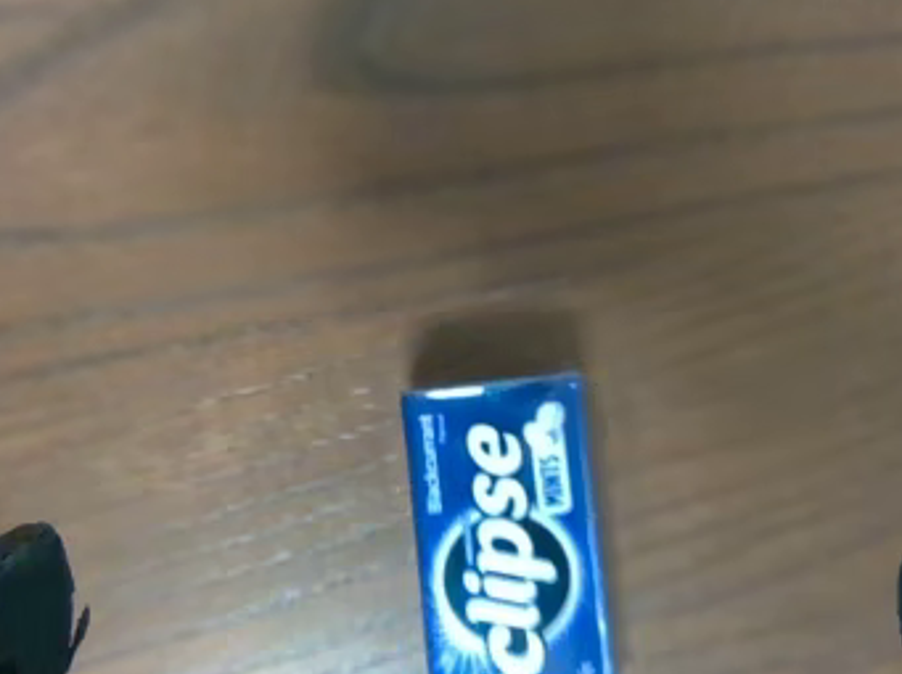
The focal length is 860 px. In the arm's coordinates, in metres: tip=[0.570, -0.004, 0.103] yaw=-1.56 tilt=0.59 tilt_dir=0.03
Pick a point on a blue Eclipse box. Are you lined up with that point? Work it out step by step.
Blue Eclipse box: at (495, 434)
Where the gripper would land: (480, 511)
Offset right in the image: about 0.003 m
Offset up in the image: about 0.016 m
Image right, in the arm's axes = (cos(yaw), sin(yaw)) = (cos(-1.56), sin(-1.56)) = (0.011, -1.000)
Image up, in the arm's axes = (-sin(yaw), cos(yaw)) = (1.000, 0.011)
Move = offset right * image right + offset up * image up = 0.003 * (0.011, -1.000) + 0.016 * (1.000, 0.011) = (0.016, -0.003) m
Goal = tip + move = (0.570, -0.004) + (0.016, -0.003) = (0.586, -0.007) m
Length of the move = sqrt(0.016^2 + (-0.003)^2) = 0.016 m
Lined up (within 0.02 m)? 0.016 < 0.02, so yes
